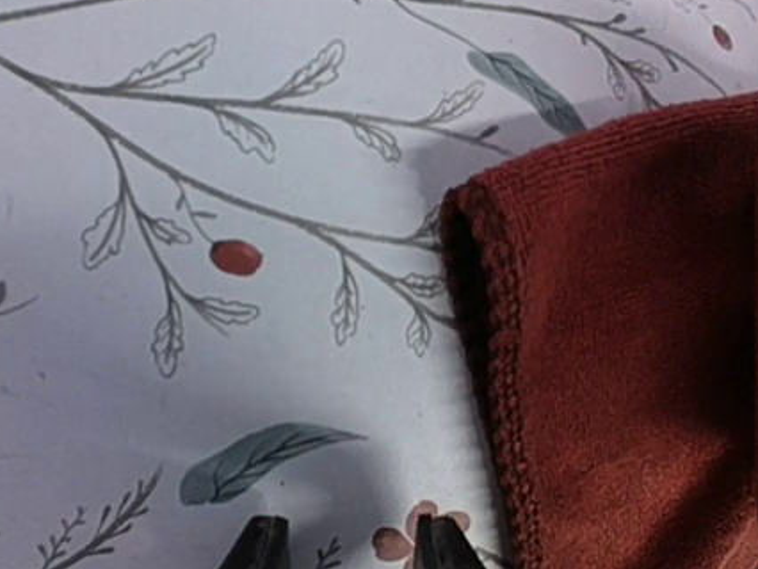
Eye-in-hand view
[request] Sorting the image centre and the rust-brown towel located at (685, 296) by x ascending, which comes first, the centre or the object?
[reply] The centre.
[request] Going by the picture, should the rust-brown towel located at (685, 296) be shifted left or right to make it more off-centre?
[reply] Right.
